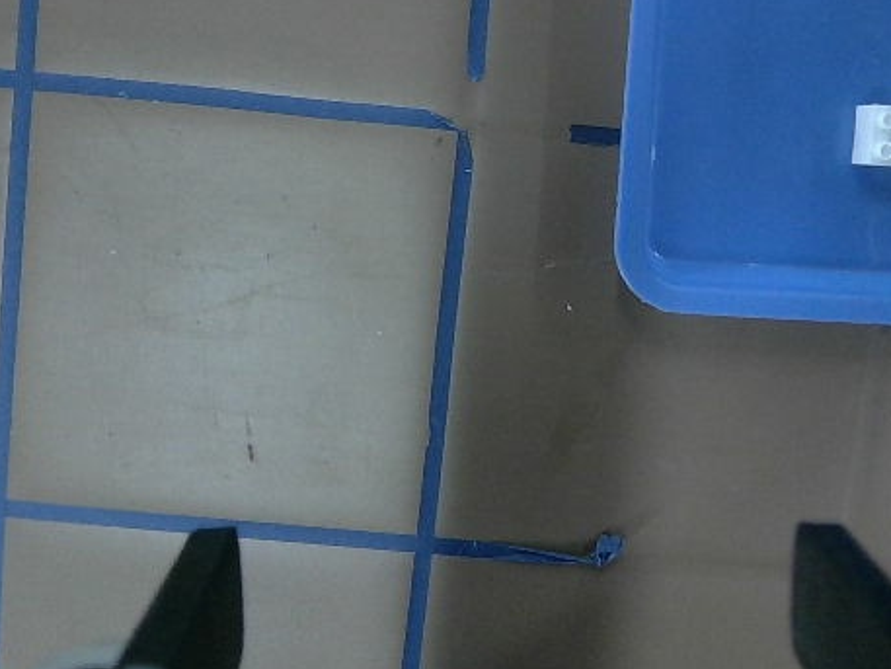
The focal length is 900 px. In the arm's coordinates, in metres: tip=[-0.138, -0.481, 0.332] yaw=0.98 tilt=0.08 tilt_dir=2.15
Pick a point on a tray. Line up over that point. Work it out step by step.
Tray: at (837, 295)
Where the gripper would land: (461, 288)
Gap right in the image: about 0.199 m
Gap up in the image: about -0.005 m
Image right, in the arm's axes = (cos(yaw), sin(yaw)) = (cos(0.98), sin(0.98)) = (0.557, 0.830)
Image up, in the arm's axes = (-sin(yaw), cos(yaw)) = (-0.830, 0.557)
Move = gap right * image right + gap up * image up = 0.199 * (0.557, 0.830) + (-0.005) * (-0.830, 0.557) = (0.115, 0.162) m
New position = tip + move = (-0.138, -0.481) + (0.115, 0.162) = (-0.023, -0.319) m
Length of the move = sqrt(0.115^2 + 0.162^2) = 0.199 m
Already lined up (within 0.02 m)? 0.199 >= 0.02, so no
